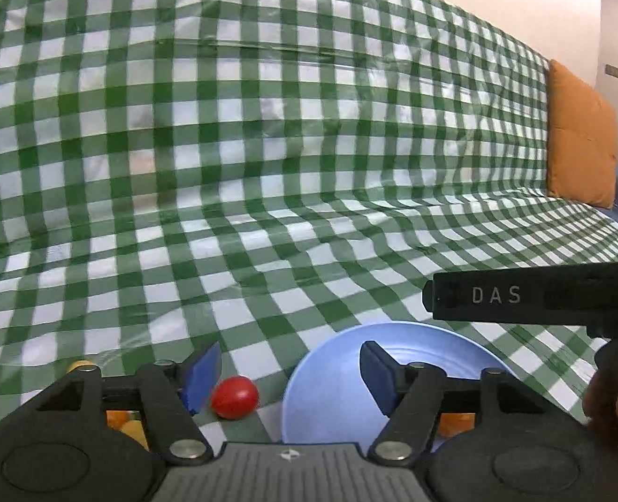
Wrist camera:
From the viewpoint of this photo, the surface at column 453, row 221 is 0.549 m away.
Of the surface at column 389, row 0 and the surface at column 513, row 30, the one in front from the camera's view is the surface at column 389, row 0.
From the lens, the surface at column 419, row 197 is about 0.620 m away.
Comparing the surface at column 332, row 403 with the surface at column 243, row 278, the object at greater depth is the surface at column 243, row 278.
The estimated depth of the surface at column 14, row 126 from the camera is 0.287 m.
